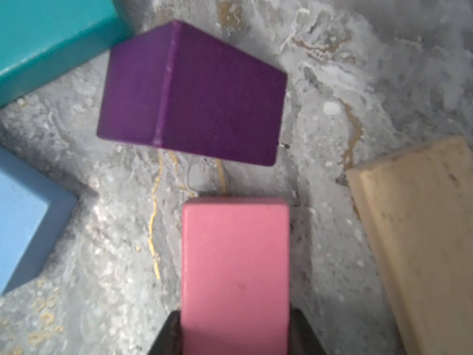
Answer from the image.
Compared with the fingertips, the purple block at pixel 193,96 sits off to the side by 1.2 centimetres left.
In the photo, the teal block at pixel 40,16 is found to the left of the gripper.
Going by the hand-eye camera, the hand must shift toward the purple block at pixel 193,96 up.
Measured from the fingertips, the pink block at pixel 234,231 is 3.2 centimetres away.
In the gripper's forward direction, the gap from the tips to the teal block at pixel 40,16 measures 3.1 centimetres.
From the lens, the purple block at pixel 193,96 is about 7.8 centimetres away.
